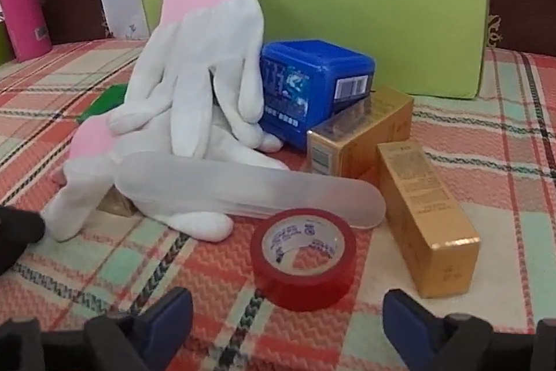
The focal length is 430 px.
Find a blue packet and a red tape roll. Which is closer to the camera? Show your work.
Blue packet: pixel (314, 82), depth ≈ 23.5 cm
Red tape roll: pixel (302, 259), depth ≈ 19.4 cm
Depths: 19.4 < 23.5
Closer to the camera: red tape roll
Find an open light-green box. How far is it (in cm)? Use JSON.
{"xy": [372, 18], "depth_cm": 29.0}
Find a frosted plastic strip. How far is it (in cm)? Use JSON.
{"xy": [250, 192], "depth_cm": 21.6}
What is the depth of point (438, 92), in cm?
31.4
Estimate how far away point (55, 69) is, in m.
0.470
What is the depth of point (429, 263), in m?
0.165
